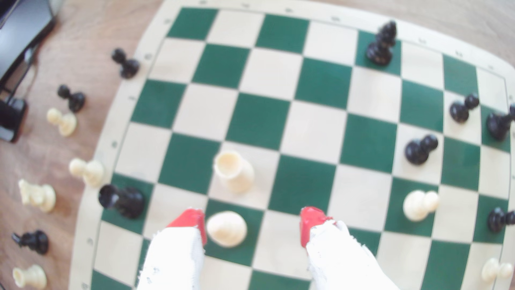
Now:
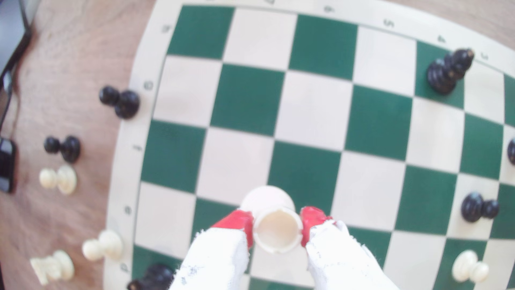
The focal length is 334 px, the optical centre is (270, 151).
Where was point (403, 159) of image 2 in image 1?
[344, 109]
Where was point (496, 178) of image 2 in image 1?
[440, 131]
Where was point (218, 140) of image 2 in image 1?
[195, 92]
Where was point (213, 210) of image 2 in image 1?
[183, 144]
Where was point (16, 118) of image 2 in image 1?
[32, 83]
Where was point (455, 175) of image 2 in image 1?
[395, 125]
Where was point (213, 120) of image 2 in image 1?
[193, 78]
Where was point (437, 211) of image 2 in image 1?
[381, 154]
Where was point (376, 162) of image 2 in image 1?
[320, 111]
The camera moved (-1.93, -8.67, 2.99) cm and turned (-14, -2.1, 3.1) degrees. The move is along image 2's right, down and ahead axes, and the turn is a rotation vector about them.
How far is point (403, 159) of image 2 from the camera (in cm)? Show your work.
Same point in image 1: (344, 109)
Lens distortion: too large to triangulate
Depth ≈ 17.2 cm
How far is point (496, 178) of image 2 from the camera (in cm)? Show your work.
Same point in image 1: (440, 131)
Lens distortion: too large to triangulate
Depth ≈ 16.5 cm
